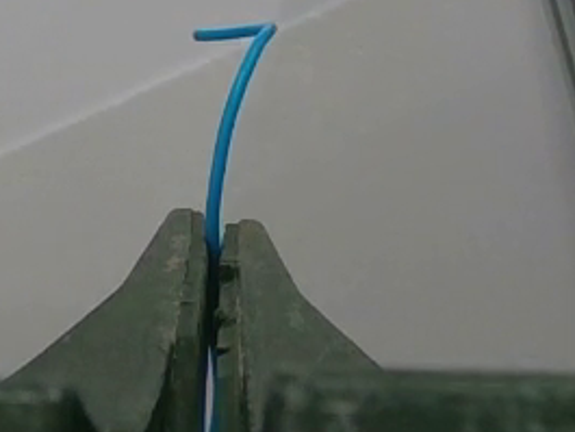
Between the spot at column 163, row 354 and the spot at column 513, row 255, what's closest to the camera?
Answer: the spot at column 163, row 354
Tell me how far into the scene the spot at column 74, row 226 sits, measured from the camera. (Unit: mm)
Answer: approx. 746mm
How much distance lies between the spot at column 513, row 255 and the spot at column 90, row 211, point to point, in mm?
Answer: approx. 486mm
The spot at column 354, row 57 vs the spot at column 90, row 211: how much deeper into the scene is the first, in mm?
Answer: approx. 134mm
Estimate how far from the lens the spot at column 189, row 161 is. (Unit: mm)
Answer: approx. 799mm
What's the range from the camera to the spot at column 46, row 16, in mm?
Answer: approx. 715mm
